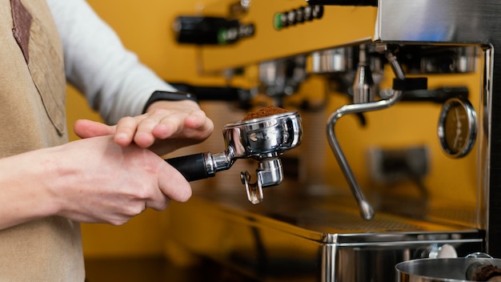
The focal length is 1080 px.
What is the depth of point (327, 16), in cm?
130.0
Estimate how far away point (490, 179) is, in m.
1.22
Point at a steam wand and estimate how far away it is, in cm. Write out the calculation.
Position in the image: (359, 110)
Edges: (362, 217), (385, 46)
Size in pixels = √((385 - 362)² + (217 - 46)²) = 173 px
Physical size ≈ 20.5 cm
Distance from the camera = focal length × physical size / size in pixels = 1080 × 20.5 / 173 = 128.0 cm
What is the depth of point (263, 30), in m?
1.54
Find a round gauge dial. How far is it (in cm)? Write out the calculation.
Position in the image: (457, 127)
Edges: (456, 157), (458, 98)
Size in pixels = √((458 - 456)² + (157 - 98)²) = 59 px
Physical size ≈ 7.2 cm
Distance from the camera = focal length × physical size / size in pixels = 1080 × 7.2 / 59 = 131.8 cm
